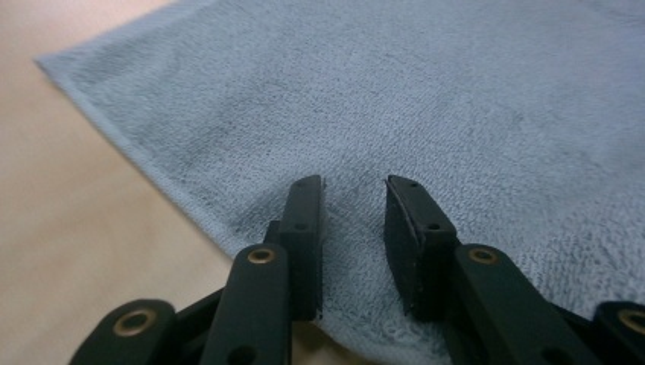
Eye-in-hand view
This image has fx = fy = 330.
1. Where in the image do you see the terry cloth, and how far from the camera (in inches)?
(425, 114), 5.7 inches
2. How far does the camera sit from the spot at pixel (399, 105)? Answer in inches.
about 5.8 inches
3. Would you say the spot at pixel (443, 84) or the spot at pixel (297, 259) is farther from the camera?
the spot at pixel (443, 84)
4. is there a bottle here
no
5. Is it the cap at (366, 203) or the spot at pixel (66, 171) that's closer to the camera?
The camera can't see the cap from here.
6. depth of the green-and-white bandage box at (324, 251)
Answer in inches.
I'd need a view that shows the green-and-white bandage box, and this one doesn't.
